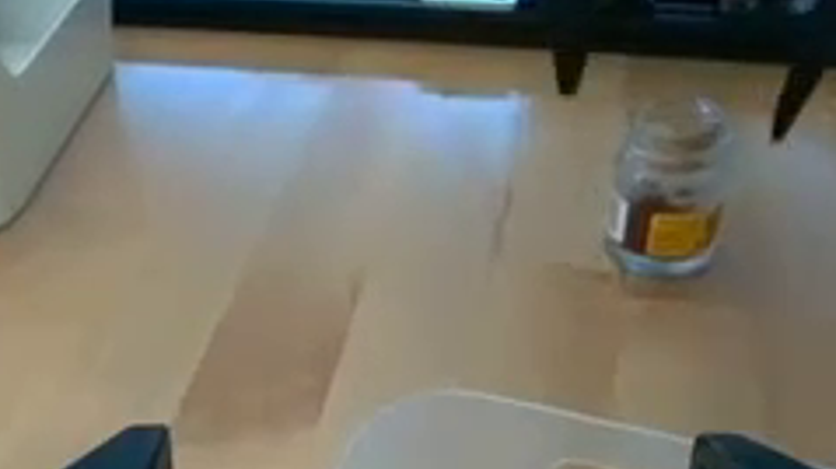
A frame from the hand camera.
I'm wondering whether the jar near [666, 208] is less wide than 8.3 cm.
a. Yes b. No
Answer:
a
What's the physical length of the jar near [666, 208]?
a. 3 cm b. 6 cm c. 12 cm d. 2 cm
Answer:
b
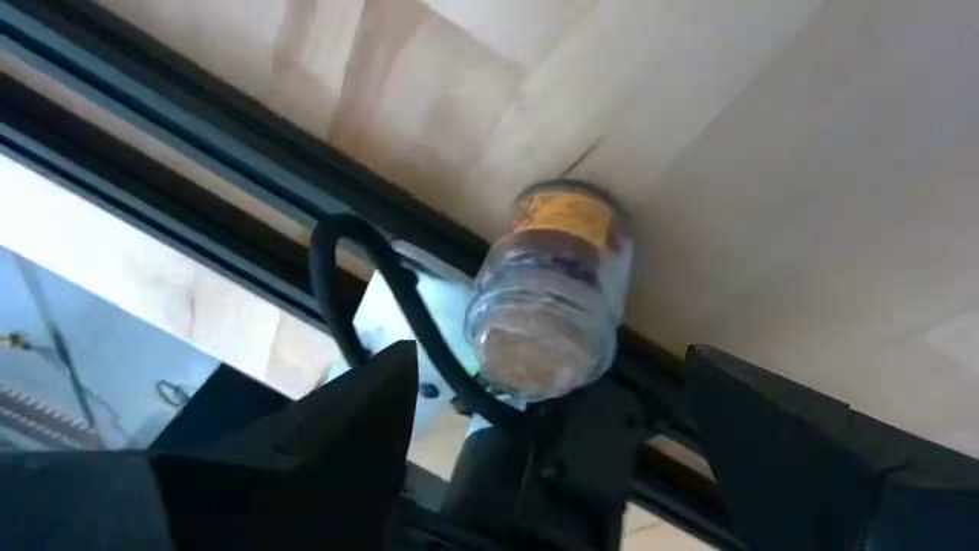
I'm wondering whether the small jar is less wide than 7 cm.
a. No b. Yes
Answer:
b
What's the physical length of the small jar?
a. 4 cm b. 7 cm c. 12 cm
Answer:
b
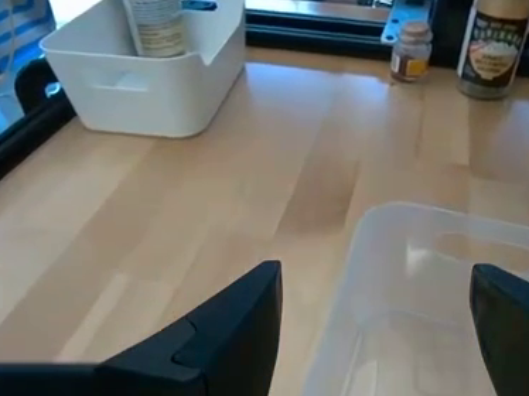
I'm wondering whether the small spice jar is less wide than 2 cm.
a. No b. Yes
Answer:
a
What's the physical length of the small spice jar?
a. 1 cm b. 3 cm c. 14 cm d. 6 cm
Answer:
d
